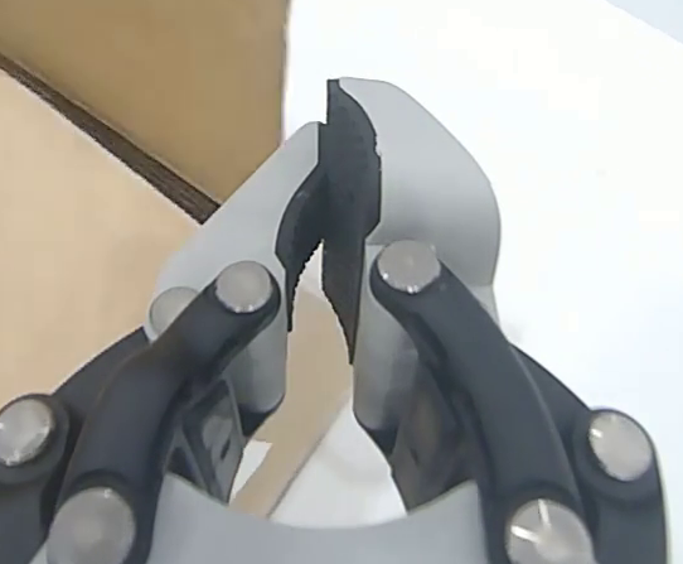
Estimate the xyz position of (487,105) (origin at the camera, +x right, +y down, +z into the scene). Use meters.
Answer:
(0.076, -0.093, 0.320)

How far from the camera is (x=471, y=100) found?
0.323 metres

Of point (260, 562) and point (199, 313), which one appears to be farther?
point (199, 313)

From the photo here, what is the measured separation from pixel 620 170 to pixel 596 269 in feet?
0.169

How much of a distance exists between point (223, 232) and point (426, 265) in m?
0.034

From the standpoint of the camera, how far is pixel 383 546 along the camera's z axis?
6.6 cm

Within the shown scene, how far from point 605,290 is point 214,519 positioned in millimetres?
254

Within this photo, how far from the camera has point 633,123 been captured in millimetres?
297

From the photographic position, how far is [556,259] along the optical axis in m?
0.293

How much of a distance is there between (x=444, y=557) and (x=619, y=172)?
0.271m

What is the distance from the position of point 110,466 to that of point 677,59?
0.331 metres

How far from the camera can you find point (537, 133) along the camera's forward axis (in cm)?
30.9

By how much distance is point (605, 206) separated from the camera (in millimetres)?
292

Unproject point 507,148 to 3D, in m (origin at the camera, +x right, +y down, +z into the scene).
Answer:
(0.084, -0.067, 0.311)

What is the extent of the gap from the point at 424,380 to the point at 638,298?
22.7 centimetres

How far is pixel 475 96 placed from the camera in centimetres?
32.2

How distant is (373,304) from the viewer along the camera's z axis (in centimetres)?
8.8

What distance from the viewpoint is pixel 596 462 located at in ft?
0.244

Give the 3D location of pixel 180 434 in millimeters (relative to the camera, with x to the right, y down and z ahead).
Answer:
(-20, 18, 78)
